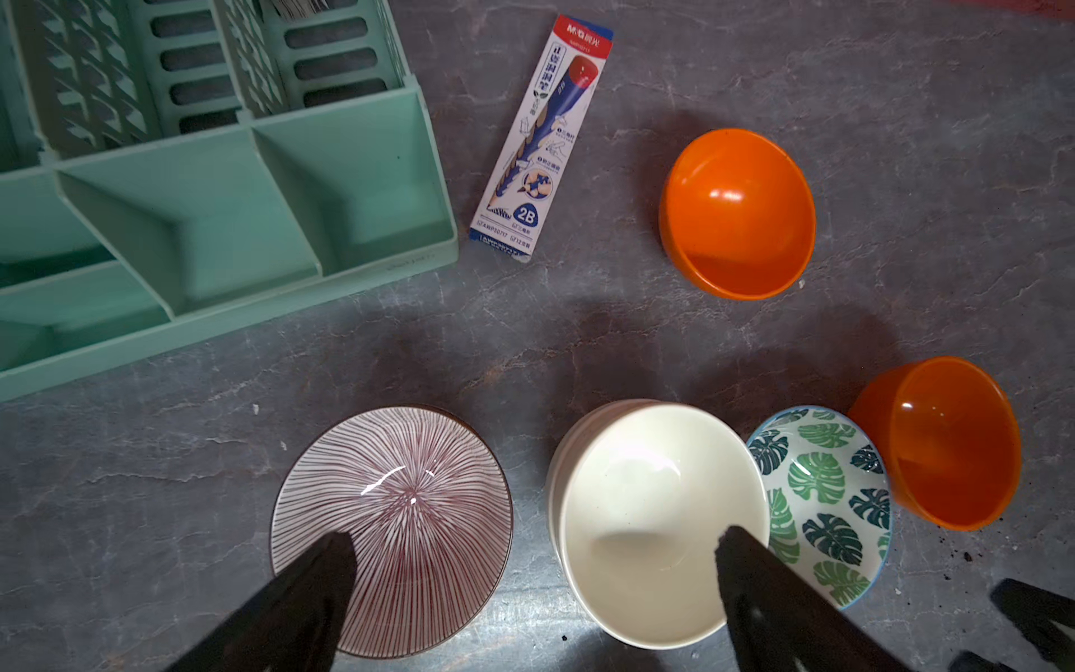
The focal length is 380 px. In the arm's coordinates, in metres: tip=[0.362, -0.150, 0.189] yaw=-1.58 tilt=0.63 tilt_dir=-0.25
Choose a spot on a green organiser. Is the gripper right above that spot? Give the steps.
Green organiser: at (214, 194)
Spot straight below the gripper: (501, 465)
Offset right in the picture ≈ -0.160 m
Offset up in the picture ≈ 0.140 m
Picture right, in the arm's axes = (cos(yaw), sin(yaw)) = (cos(-1.58), sin(-1.58)) = (-0.009, -1.000)
Picture up, in the arm's axes = (-sin(yaw), cos(yaw)) = (1.000, -0.009)
Move = offset right × picture right + offset up × picture up = -0.160 × (-0.009, -1.000) + 0.140 × (1.000, -0.009) = (0.141, 0.159) m
Target = tip + move = (0.362, -0.150) + (0.141, 0.159) = (0.503, 0.009) m
Length of the move = √(0.141² + 0.159²) = 0.213 m
Lined up (within 0.02 m)? 0.213 ≥ 0.02, so no
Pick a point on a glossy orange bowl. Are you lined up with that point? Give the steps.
Glossy orange bowl: at (737, 201)
Spot straight below the gripper: (501, 465)
Offset right in the picture ≈ 0.185 m
Offset up in the picture ≈ 0.170 m
Picture right, in the arm's axes = (cos(yaw), sin(yaw)) = (cos(-1.58), sin(-1.58)) = (-0.009, -1.000)
Picture up, in the arm's axes = (-sin(yaw), cos(yaw)) = (1.000, -0.009)
Move = offset right × picture right + offset up × picture up = 0.185 × (-0.009, -1.000) + 0.170 × (1.000, -0.009) = (0.168, -0.187) m
Target = tip + move = (0.362, -0.150) + (0.168, -0.187) = (0.530, -0.337) m
Length of the move = √(0.168² + (-0.187)²) = 0.251 m
Lined up (within 0.02 m)? 0.251 ≥ 0.02, so no
